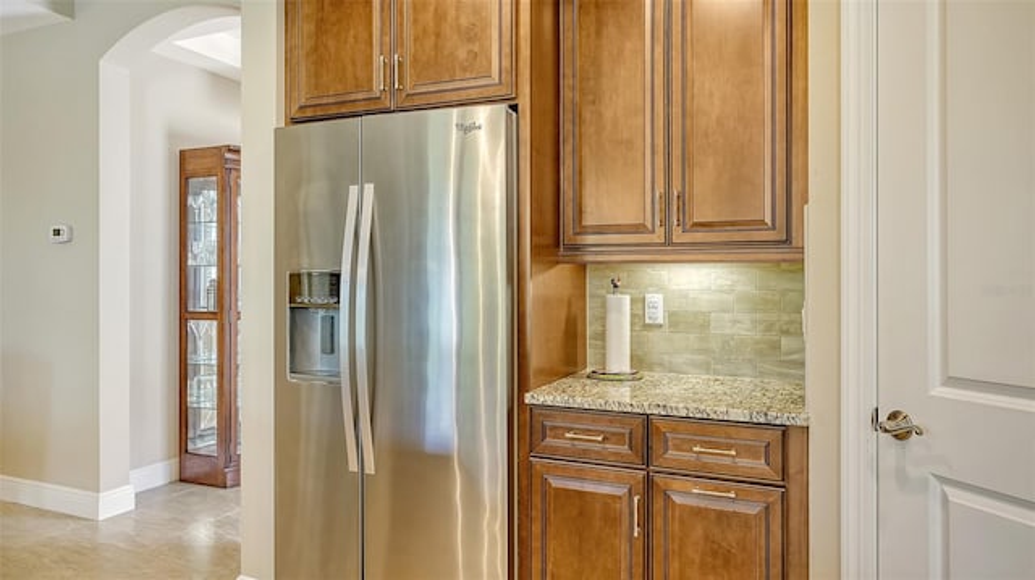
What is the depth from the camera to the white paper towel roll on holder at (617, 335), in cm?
247.1
